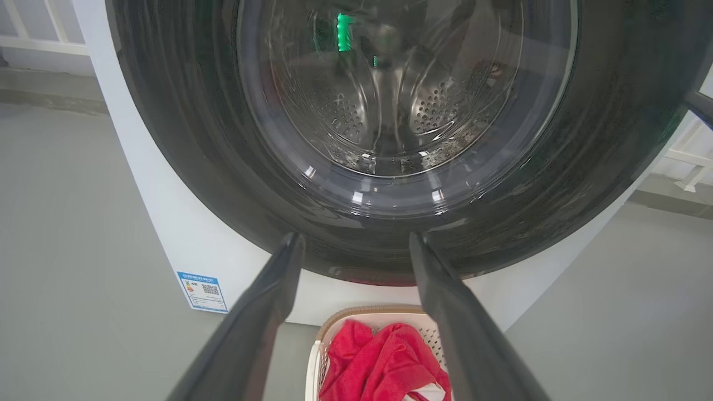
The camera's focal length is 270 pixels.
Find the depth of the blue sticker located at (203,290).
approx. 48.2 centimetres

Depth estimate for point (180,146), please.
approx. 26.7 centimetres

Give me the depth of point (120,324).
approx. 49.5 centimetres

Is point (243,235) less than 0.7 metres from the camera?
yes

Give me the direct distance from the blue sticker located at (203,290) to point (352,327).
approx. 27.8 centimetres

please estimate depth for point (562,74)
approx. 23.7 centimetres

